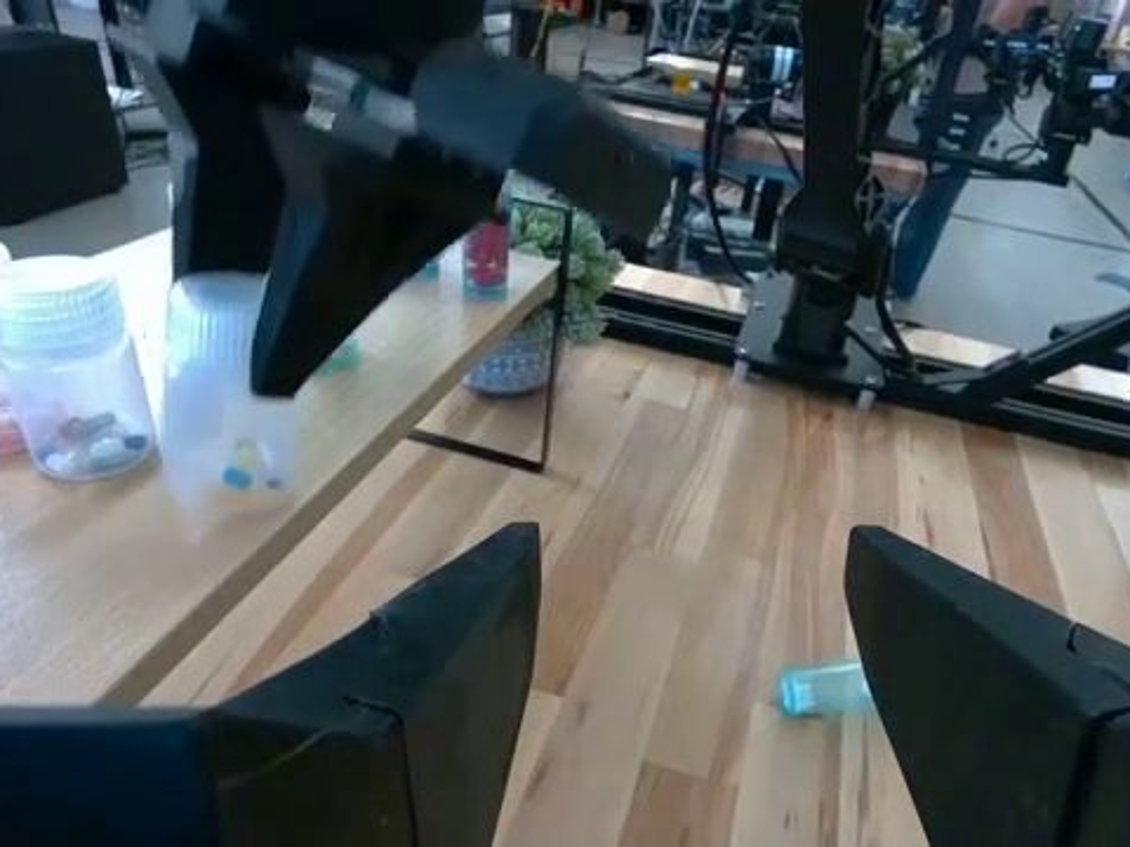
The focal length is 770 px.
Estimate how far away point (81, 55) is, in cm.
272.5
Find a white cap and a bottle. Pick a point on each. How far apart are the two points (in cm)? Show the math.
White cap: pixel (50, 295), depth ≈ 21.0 cm
Bottle: pixel (64, 349), depth ≈ 21.6 cm
Difference in the image plane ≈ 1.4 cm
Depth difference = 21.6 - 21.0 = 0.6 cm
Total distance = √(difference in the image plane² + depth difference²) = √(1.4² + 0.6²) = 1.5 cm
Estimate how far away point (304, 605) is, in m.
0.389
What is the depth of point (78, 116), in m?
2.767
